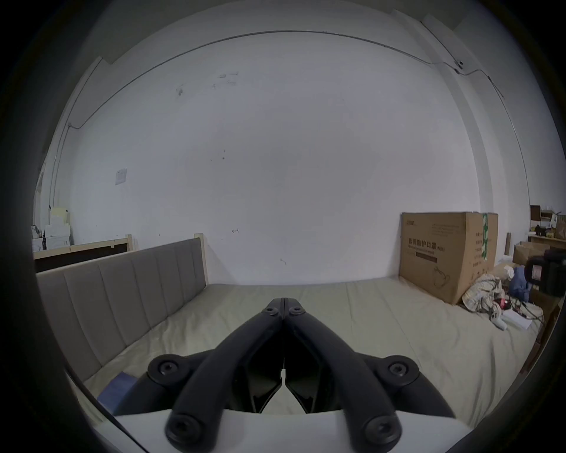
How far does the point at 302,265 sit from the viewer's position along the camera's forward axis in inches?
44.15

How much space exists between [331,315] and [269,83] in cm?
168.5

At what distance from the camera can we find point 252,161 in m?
1.097

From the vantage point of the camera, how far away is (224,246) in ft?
3.736

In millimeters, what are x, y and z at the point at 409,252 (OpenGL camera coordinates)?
(904, -181, -975)

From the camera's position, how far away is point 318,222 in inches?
43.41

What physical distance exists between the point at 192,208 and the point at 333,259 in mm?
1088

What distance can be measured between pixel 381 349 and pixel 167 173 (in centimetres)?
171.9

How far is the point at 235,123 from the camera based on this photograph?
1.083 metres

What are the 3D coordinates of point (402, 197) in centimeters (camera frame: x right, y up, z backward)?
(90.7, 22.7, -106.0)

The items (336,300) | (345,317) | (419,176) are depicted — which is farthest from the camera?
(419,176)

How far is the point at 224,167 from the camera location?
1.108 m

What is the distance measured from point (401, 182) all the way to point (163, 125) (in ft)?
6.959

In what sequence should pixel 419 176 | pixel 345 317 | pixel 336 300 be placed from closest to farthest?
pixel 345 317 < pixel 336 300 < pixel 419 176

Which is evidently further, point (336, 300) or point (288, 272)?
point (288, 272)

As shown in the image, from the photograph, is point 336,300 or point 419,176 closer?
point 336,300

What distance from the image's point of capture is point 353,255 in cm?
110.4

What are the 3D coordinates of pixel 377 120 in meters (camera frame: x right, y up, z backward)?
(0.755, 0.860, -1.032)

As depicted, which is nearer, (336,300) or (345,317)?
(345,317)

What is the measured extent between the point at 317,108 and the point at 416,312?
1.445 m

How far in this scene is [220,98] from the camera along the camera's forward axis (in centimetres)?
107.7

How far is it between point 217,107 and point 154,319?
4.943 ft

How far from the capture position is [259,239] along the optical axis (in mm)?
1126
